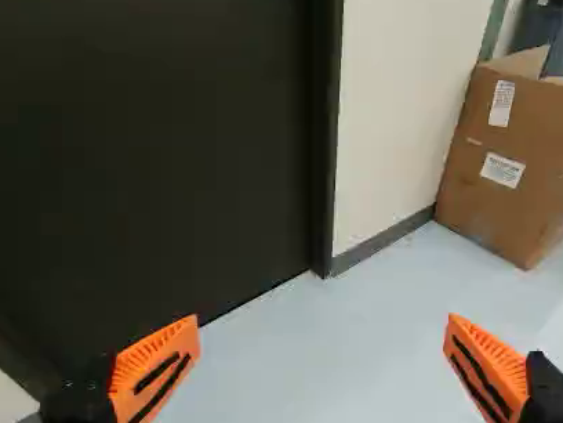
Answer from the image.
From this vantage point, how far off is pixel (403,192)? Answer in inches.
Looks like 51in.

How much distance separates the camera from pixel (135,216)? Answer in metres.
I'd estimate 0.84m.

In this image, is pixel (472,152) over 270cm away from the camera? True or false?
False

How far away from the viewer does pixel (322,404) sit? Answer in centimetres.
It's about 84cm away.

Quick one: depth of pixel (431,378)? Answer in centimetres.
That's 88cm.

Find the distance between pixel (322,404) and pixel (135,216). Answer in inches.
About 27in, straight-line.

